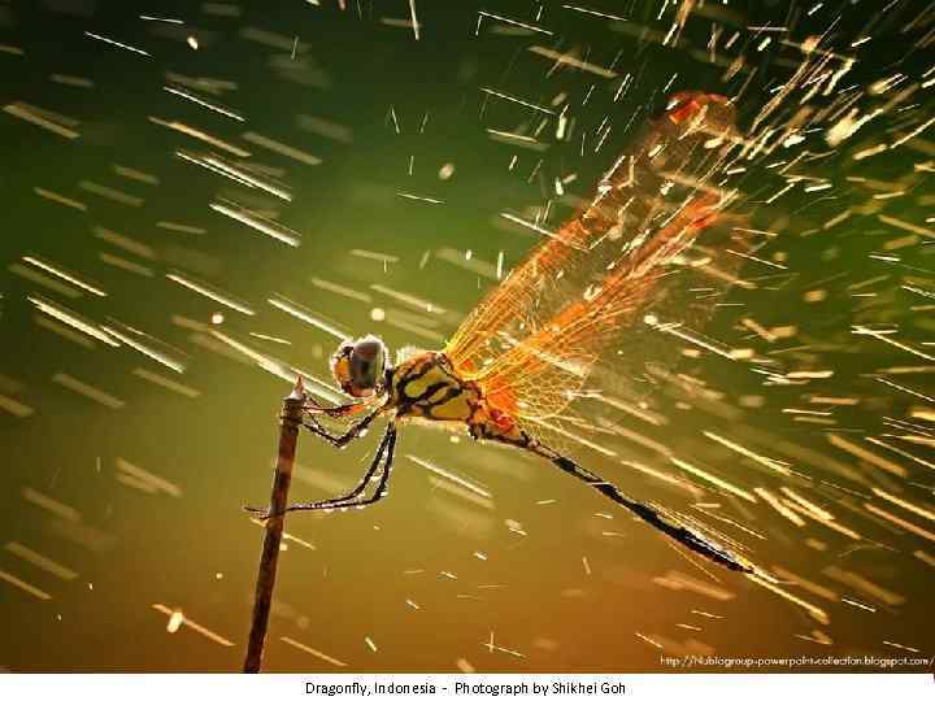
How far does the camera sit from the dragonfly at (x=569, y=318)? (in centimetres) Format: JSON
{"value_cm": 10.9}
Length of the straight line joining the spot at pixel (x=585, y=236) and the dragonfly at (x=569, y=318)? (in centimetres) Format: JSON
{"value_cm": 0.8}
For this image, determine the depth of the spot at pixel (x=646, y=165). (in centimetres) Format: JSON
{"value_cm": 10.9}
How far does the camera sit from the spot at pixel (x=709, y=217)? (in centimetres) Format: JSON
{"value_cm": 10.8}
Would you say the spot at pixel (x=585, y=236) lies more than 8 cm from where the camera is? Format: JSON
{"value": true}
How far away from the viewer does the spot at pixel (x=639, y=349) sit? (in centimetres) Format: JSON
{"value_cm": 11.0}
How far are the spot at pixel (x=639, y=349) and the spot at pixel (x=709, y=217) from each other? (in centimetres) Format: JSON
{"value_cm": 1.4}
